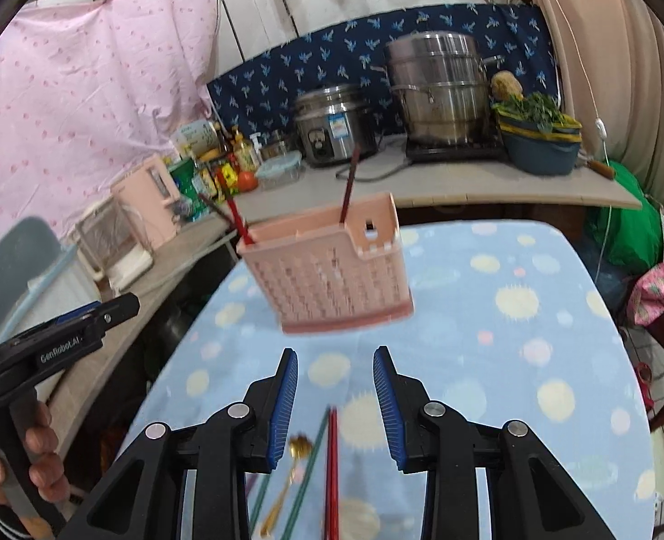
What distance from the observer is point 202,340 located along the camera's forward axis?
0.436 metres

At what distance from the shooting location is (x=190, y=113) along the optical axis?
1006 mm

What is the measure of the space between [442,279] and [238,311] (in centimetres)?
34.2

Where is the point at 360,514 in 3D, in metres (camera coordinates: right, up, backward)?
(0.025, -0.212, -0.176)

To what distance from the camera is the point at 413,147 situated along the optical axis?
717mm

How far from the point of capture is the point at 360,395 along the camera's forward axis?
0.281 meters

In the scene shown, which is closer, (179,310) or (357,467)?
(357,467)

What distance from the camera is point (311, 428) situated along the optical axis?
265mm

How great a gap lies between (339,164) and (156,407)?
82.6 cm

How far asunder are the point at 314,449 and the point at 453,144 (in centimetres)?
74.6

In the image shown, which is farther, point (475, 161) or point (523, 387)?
point (475, 161)

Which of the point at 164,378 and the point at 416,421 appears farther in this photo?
the point at 164,378

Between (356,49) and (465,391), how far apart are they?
1.105 m

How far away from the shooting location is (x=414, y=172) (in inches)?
26.51

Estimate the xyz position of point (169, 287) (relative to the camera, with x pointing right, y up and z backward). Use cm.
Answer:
(-32.9, -3.1, -50.4)

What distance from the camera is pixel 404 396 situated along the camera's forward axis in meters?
0.084

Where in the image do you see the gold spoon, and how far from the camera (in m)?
[299,446], 0.243 m

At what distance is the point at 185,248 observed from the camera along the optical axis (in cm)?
62.2
